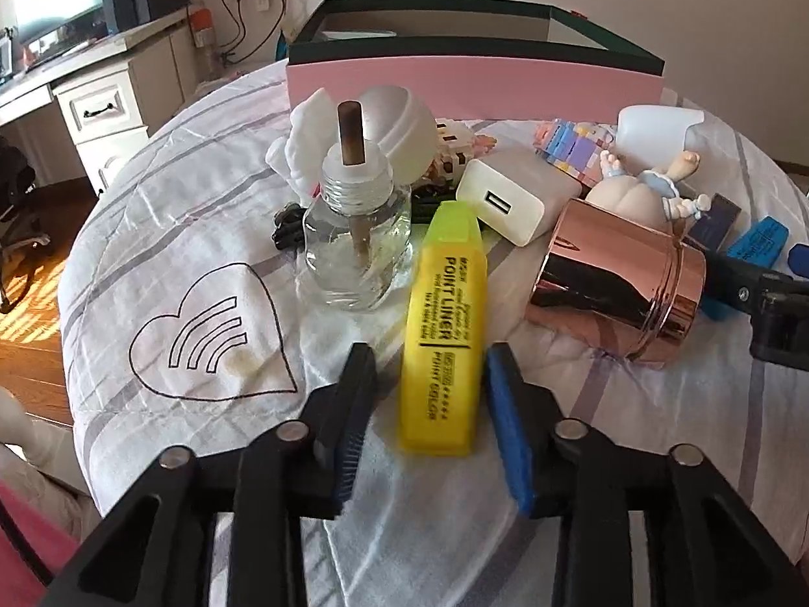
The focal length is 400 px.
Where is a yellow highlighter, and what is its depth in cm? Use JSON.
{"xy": [441, 380], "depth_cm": 10.3}
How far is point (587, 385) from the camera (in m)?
0.118
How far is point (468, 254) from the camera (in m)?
0.118
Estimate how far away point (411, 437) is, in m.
0.098
